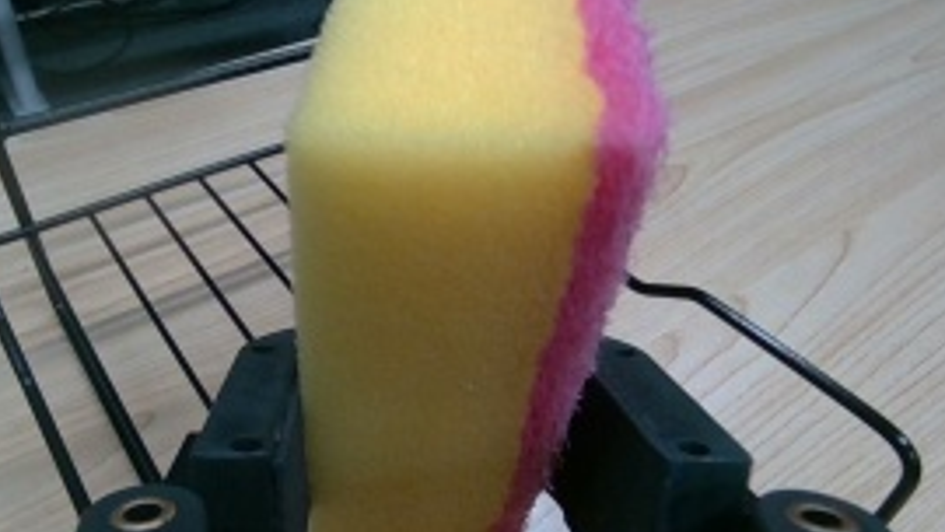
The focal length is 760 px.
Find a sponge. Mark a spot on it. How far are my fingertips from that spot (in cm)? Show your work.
Where the fingertips would meet: at (425, 401), depth ≈ 11.4 cm
Sponge: at (477, 127), depth ≈ 4.9 cm
Ahead = object depth - fingertip depth = 4.9 - 11.4 = -6.5 cm
Right of the fingertips ≈ -0.2 cm
Down from the fingertips ≈ -2.2 cm
Total distance = √(ahead² + right² + down²) = √((-6.5)² + (-0.2)² + (-2.2)²) = 6.9 cm
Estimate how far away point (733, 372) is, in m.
0.233
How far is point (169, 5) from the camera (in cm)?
180.6
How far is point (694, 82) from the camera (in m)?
0.352
